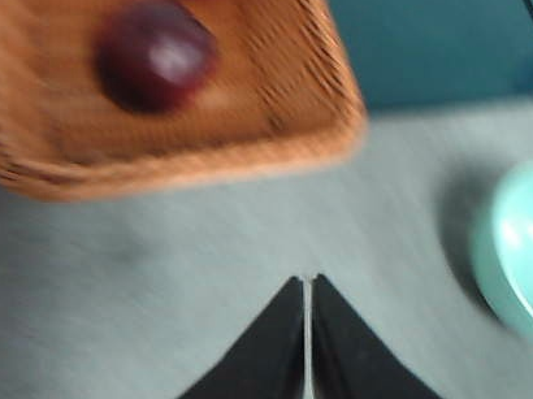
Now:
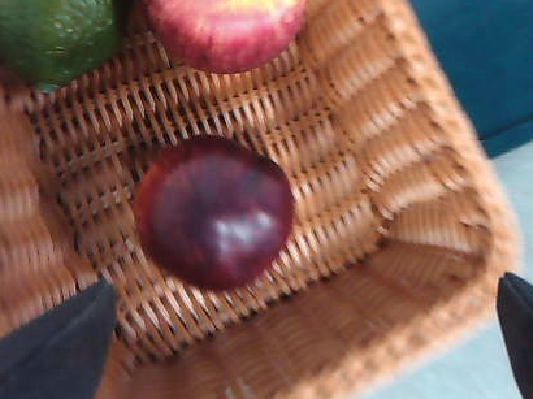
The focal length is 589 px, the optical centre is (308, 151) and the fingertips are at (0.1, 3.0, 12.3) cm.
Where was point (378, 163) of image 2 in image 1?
[276, 80]
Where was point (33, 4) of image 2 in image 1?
out of view
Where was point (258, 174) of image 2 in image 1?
[193, 27]
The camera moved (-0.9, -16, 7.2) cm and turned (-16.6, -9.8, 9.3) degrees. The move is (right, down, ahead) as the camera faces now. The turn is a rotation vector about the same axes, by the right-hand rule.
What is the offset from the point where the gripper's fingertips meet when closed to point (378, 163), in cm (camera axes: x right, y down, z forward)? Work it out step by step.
In image 1: (276, 80)
Lens distortion: small
Corrected for the turn = (276, 80) rotated by (16.6, 9.8, -9.3) degrees = (352, -107)
Shift in y = -107 − 163 = -270 px
Pixels from centre = -107 − 151 = -258 px
Depth = (focal length × move down − pixels from centre × move ahead) / shift = (589 × (-16) − (-258) × 7.2) / (-270) = (-9424 − (-1857.6)) / (-270) = -7566.4 / (-270) = 28.0 cm
Right of the camera = (x − centre x) × depth / focal length = (378 − 308) × 28.0 / 589 = 3.3 cm
Down from the camera = (y − centre y) × depth / focal length = (163 − 151) × 28.0 / 589 = 0.6 cm
Offset = (right, down, depth) − fingertips = (3.3, 0.6, 28.0) − (0.1, 3.0, 12.3) = (3.2, -2.4, 15.7) cm
Is that point where the fingertips would close? no
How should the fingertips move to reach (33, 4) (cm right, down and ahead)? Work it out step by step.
In image 1: out of view, so can't triangulate
Depth ≈ 22.4 cm
Right of the camera = (x − centre x) × depth / focal length = (33 − 308) × 22.4 / 589 = -10.5 cm
Down from the camera = (y − centre y) × depth / focal length = (4 − 151) × 22.4 / 589 = -5.6 cm
Offset = (right, down, depth) − fingertips = (-10.5, -5.6, 22.4) − (0.1, 3.0, 12.3) = (-10.6, -8.6, 10.1) cm
Is that point where the fingertips would close? no
